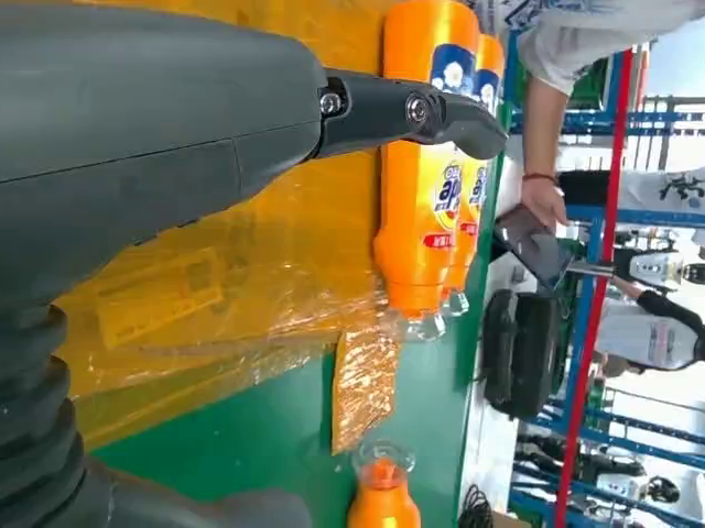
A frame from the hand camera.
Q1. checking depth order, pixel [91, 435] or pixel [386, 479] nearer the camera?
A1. Pixel [91, 435]

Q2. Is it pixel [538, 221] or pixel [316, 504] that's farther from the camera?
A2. Pixel [538, 221]

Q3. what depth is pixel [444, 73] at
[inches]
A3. 14.7 inches

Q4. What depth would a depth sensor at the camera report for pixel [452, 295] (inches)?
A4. 19.3 inches

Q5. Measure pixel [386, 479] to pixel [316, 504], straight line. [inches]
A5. 2.8 inches

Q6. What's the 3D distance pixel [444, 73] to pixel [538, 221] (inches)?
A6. 22.1 inches

